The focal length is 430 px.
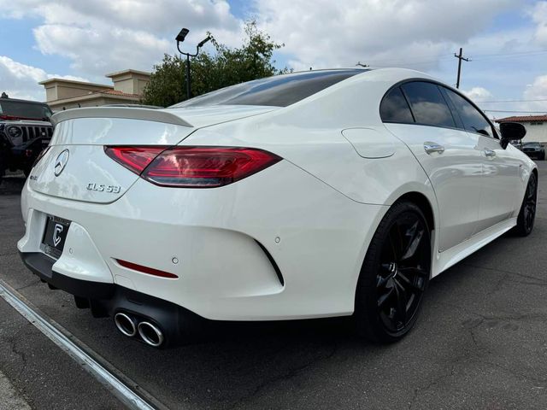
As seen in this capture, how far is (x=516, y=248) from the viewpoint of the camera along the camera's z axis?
4.47 meters

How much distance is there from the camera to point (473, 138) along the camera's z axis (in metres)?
3.30

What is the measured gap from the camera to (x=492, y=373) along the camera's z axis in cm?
211

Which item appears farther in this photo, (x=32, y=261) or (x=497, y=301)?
(x=497, y=301)

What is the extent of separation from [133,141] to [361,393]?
4.94 ft

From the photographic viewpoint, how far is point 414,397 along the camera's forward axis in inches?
76.4

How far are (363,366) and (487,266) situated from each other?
222 centimetres

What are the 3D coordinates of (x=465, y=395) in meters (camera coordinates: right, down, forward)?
(0.86, 0.86, 1.94)

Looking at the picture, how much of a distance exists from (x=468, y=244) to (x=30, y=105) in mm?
11623

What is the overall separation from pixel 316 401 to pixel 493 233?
2.71m

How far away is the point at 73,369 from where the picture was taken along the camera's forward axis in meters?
2.21

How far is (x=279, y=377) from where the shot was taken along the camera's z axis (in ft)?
6.91

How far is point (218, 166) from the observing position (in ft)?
5.37

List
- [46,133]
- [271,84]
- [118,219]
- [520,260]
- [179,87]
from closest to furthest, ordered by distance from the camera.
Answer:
[118,219] → [271,84] → [520,260] → [46,133] → [179,87]

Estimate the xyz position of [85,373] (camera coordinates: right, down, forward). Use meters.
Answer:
(-0.94, 0.84, 2.16)

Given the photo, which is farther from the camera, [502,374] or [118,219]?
[502,374]

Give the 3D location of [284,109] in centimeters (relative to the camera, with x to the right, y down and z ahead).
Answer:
(5, -43, 197)

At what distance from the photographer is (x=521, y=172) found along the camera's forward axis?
4340mm

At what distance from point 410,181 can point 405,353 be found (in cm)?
92

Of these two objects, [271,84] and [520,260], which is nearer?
[271,84]

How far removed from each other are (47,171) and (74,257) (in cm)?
58

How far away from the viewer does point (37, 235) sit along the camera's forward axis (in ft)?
7.42

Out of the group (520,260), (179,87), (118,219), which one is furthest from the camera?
(179,87)
